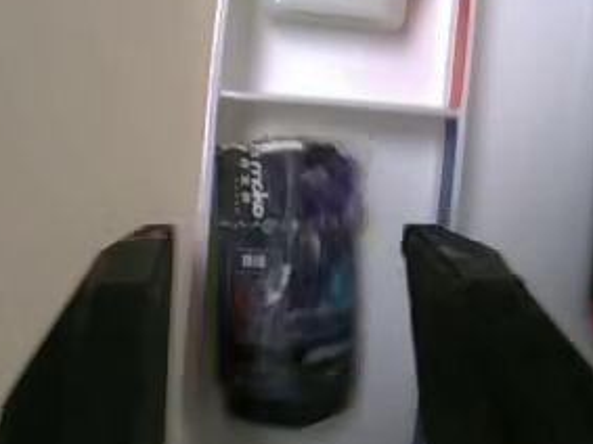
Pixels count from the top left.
Q1. distance camera the small dark block seen at x=286, y=283
(in centimetres)
A1. 13

Q2. Could you check which is nearer to the camera, the point at x=84, y=392 or the point at x=392, y=216?
A2. point at x=84, y=392

Q3. What distance separates the point at x=221, y=432 from the camera (centimetres)?
A3. 14

Q4. i need the depth for the point at x=246, y=390
(in centimetres)
A4. 13

